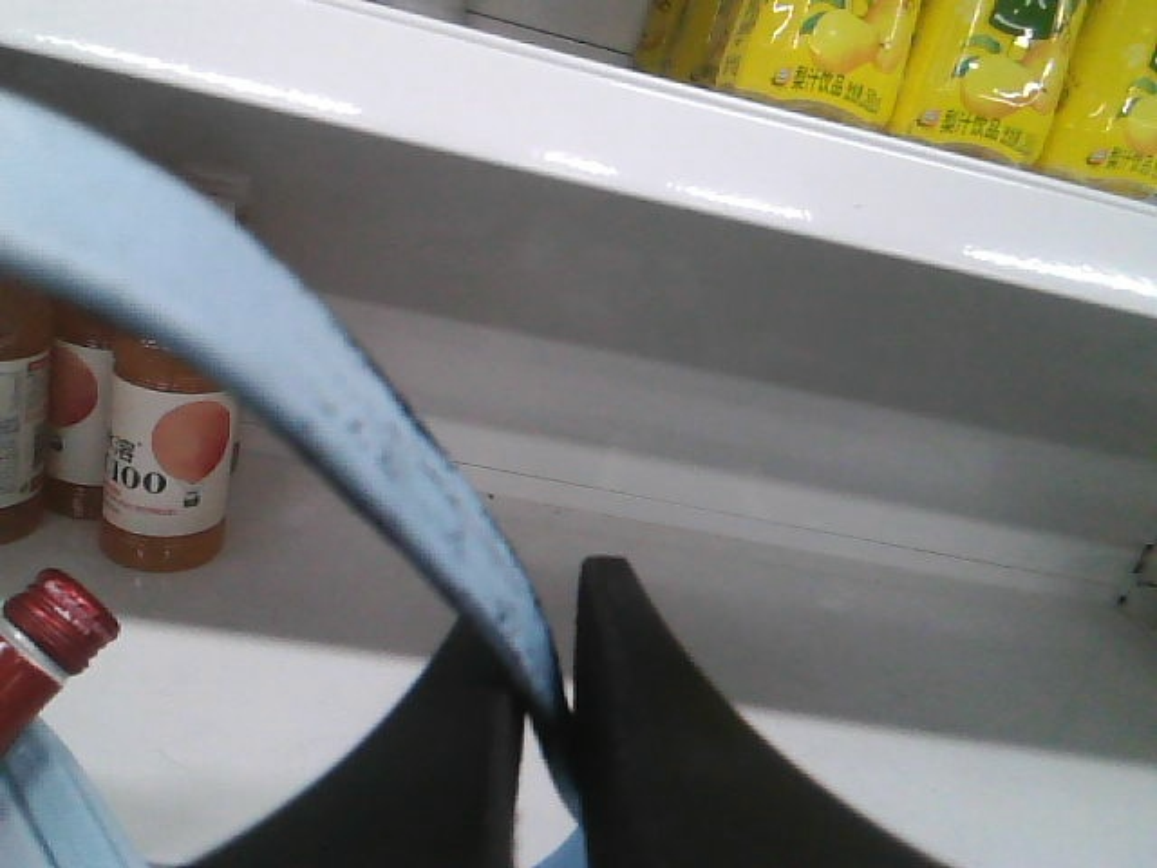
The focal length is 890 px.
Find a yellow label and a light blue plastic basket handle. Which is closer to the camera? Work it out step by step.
Yellow label: pixel (989, 58), depth ~ 32.2 cm
Light blue plastic basket handle: pixel (102, 230), depth ~ 6.9 cm
Comparison: 6.9 < 32.2
Closer: light blue plastic basket handle
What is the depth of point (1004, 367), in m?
0.665
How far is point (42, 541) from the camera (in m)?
0.468
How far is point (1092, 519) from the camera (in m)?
0.723
